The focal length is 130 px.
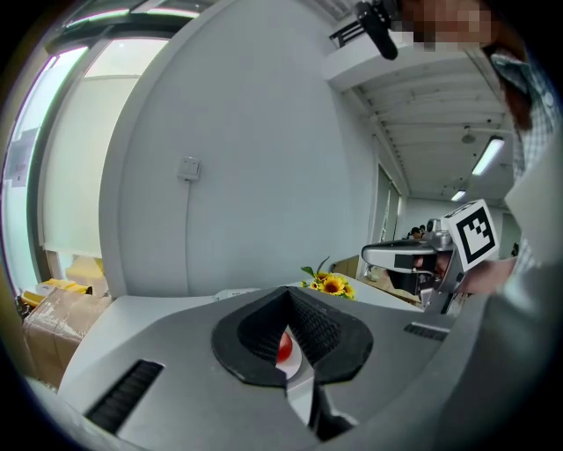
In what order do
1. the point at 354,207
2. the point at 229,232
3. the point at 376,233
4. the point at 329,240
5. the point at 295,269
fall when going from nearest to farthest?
the point at 229,232 < the point at 295,269 < the point at 329,240 < the point at 354,207 < the point at 376,233

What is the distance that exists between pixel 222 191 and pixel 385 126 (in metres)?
2.21

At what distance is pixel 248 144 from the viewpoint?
56.7 cm

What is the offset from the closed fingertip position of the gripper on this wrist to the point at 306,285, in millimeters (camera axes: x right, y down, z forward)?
(74, 153, 318)

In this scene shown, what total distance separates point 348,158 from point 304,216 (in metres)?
0.76

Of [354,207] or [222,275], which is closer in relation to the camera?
[222,275]

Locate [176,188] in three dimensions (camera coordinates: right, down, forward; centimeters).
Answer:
(-41.5, -14.6, 43.0)

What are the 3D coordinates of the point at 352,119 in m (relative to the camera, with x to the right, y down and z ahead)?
(0.720, -1.097, 1.069)

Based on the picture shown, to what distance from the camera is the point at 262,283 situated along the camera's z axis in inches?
28.10

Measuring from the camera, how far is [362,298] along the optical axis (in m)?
0.53

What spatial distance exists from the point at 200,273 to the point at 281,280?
1.532 ft

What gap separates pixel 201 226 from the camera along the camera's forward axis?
0.51 meters

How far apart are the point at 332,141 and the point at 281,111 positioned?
0.48 metres

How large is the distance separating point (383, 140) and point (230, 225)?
7.236 feet

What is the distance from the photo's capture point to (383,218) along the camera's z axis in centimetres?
246.8

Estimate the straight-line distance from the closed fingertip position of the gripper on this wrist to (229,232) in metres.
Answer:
0.53

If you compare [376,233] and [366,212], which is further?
[376,233]

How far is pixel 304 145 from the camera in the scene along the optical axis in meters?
0.76

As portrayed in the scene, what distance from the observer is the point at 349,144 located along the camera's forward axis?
1.06m

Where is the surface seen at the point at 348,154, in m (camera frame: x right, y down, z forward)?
(0.604, -0.647, 1.062)

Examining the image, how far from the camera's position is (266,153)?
0.63m

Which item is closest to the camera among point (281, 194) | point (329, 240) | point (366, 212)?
point (281, 194)

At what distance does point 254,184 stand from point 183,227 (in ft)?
1.21

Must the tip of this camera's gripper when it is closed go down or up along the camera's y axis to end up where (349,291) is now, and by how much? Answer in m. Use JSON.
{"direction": "down", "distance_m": 0.159}

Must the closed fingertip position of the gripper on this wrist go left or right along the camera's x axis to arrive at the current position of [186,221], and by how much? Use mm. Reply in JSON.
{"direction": "left", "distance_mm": 397}

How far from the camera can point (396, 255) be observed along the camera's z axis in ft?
0.48
